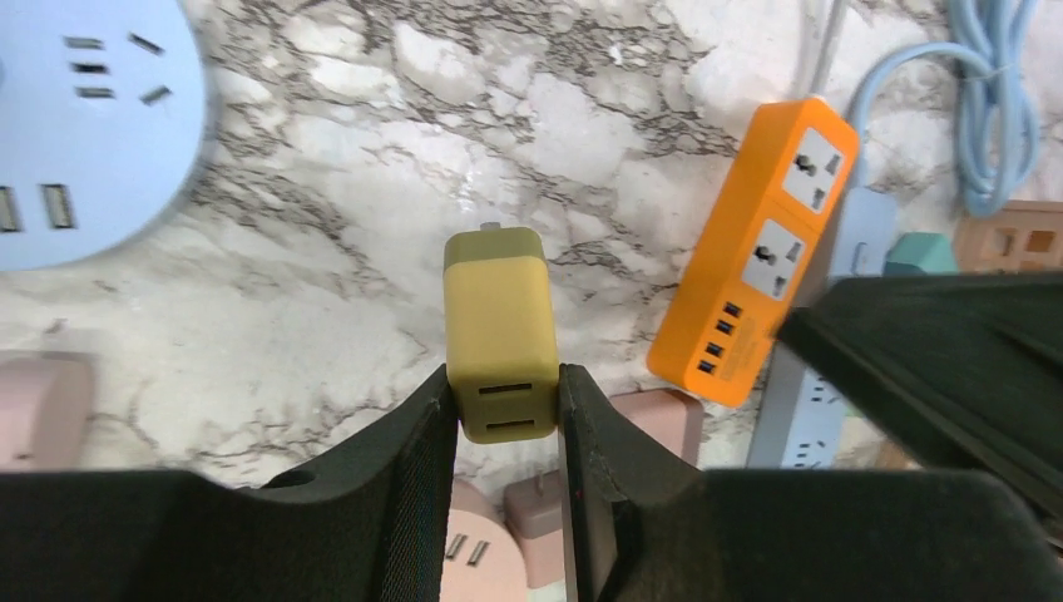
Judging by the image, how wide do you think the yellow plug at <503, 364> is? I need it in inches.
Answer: 1.0
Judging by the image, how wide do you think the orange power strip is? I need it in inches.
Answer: 2.3
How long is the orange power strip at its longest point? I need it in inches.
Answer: 6.2
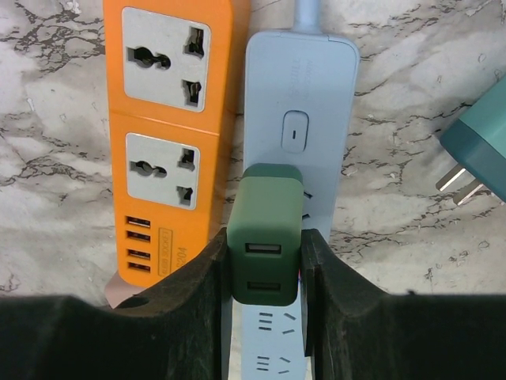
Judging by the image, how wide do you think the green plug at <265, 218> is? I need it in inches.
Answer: 1.0
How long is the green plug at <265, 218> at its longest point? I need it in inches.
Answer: 2.3
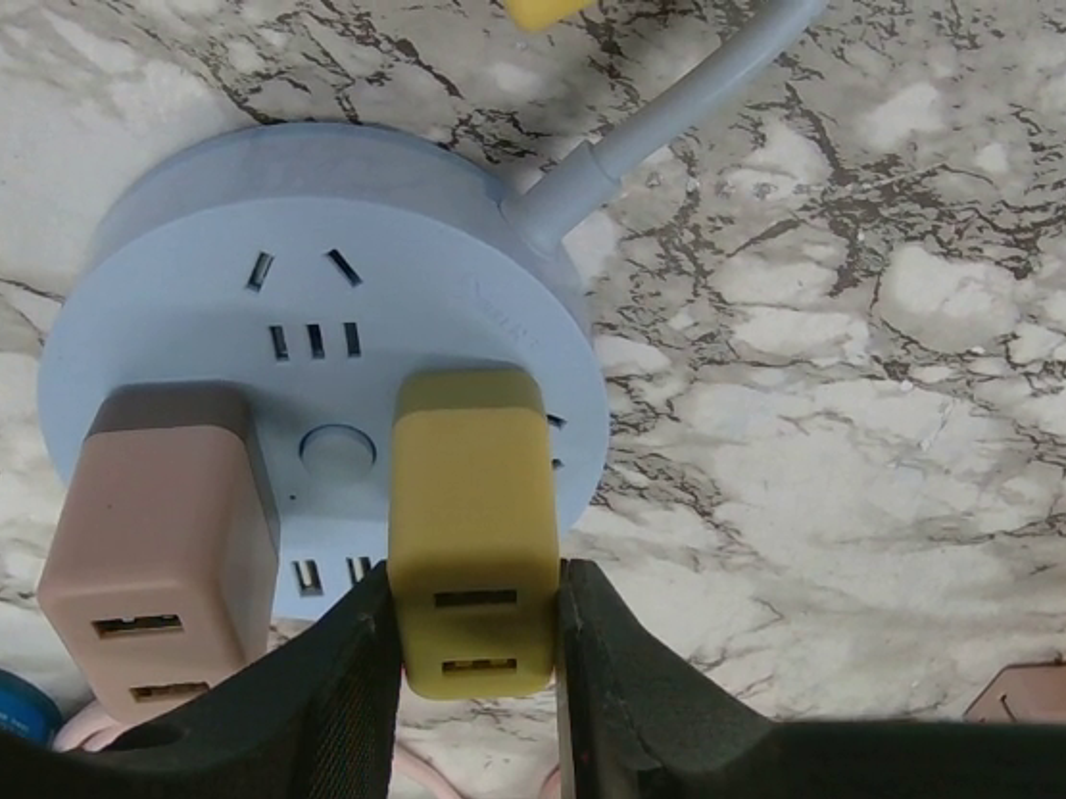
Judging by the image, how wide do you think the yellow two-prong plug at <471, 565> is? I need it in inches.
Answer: 1.0
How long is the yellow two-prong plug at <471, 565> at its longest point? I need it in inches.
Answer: 2.2
